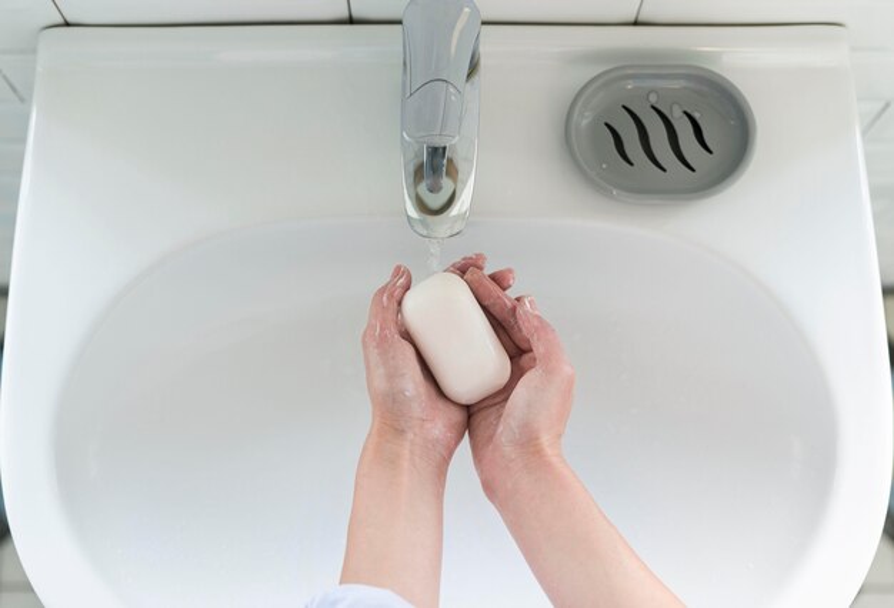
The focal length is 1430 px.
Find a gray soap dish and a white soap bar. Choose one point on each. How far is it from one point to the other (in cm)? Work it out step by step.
Gray soap dish: at (660, 132), depth ≈ 101.4 cm
White soap bar: at (456, 338), depth ≈ 97.1 cm
Difference in the image plane ≈ 20.5 cm
Depth difference = 101.4 − 97.1 = 4.3 cm
Straight-line distance = √(difference in the image plane² + depth difference²) = √(20.5² + 4.3²) = 20.9 cm
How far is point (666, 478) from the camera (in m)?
1.07
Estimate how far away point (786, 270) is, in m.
0.99
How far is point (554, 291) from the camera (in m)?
1.07
